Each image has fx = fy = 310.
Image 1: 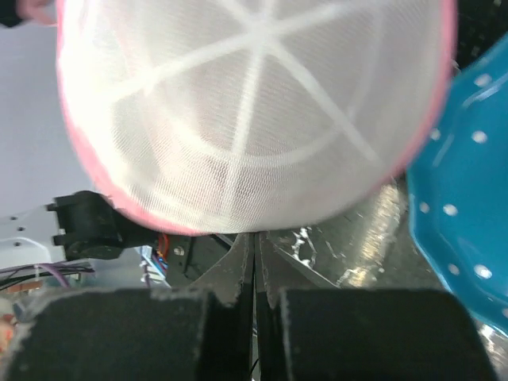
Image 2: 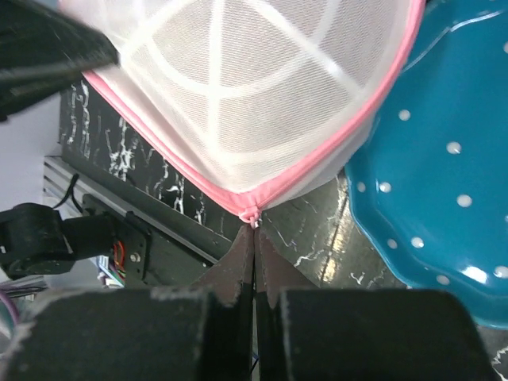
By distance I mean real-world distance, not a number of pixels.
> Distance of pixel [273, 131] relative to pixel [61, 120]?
60.4 centimeters
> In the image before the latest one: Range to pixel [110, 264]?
Roughly 65.8 centimeters from the viewpoint.
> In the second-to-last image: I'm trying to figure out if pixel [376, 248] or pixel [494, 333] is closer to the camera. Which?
I'd say pixel [494, 333].
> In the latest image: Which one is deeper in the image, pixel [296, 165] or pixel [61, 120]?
It's pixel [61, 120].
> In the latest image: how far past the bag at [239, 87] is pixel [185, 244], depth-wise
Looks like 25.8 centimeters.
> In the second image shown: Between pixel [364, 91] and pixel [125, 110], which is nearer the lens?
Pixel [364, 91] is the nearer one.
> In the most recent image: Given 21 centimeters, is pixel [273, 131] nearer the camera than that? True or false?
true
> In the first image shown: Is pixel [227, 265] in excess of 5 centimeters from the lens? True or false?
true
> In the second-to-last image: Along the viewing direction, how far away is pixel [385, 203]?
It's about 25.2 centimeters away.
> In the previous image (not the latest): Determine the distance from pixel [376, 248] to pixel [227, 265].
I get 19.7 centimeters.
